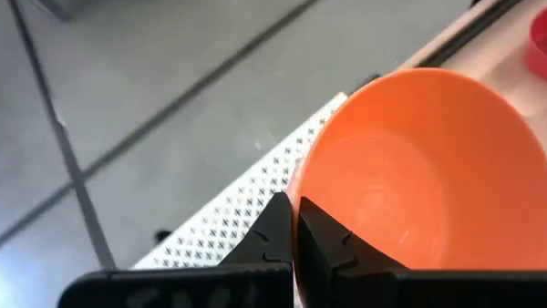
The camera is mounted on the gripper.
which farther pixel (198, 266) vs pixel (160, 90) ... pixel (160, 90)
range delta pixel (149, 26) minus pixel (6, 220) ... 0.40m
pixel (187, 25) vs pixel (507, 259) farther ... pixel (187, 25)
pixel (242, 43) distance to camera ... 1.77m
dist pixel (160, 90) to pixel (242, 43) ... 0.57m
